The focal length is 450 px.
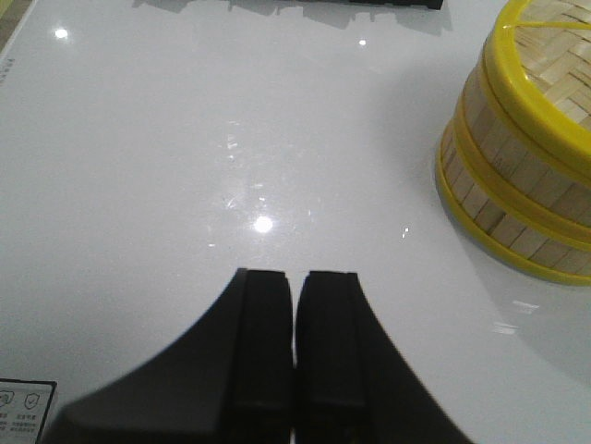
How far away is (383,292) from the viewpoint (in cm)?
37.8

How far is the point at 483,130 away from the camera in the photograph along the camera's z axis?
0.358 meters

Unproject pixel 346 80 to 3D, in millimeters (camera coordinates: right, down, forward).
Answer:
(58, -138, 520)

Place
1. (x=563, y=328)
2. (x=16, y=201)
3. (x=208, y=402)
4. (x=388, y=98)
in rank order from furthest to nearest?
(x=388, y=98), (x=16, y=201), (x=563, y=328), (x=208, y=402)

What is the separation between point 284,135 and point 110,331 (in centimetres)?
24.3

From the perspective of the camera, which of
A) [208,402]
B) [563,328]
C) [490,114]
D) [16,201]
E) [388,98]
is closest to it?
[208,402]

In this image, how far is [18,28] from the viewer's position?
0.542 metres

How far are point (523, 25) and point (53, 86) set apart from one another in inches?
17.99

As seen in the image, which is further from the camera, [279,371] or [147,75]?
[147,75]

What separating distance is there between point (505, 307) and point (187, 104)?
0.362 metres

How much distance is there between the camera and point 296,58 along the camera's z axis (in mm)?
536

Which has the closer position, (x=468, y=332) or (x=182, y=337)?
(x=182, y=337)

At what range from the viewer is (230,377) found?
73 millimetres

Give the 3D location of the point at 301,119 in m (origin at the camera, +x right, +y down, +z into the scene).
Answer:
(0.006, -0.087, 0.481)

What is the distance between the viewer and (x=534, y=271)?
38.7cm

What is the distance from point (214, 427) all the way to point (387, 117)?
45.9 cm

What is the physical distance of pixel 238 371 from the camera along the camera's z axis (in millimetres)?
77

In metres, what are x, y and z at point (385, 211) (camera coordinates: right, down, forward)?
(0.083, 0.009, 0.423)

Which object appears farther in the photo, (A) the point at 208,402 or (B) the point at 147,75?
(B) the point at 147,75

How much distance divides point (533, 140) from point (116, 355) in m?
0.336

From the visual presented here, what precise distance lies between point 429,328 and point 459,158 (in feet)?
0.480

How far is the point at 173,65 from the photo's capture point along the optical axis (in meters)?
0.519

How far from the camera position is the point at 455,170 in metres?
0.407
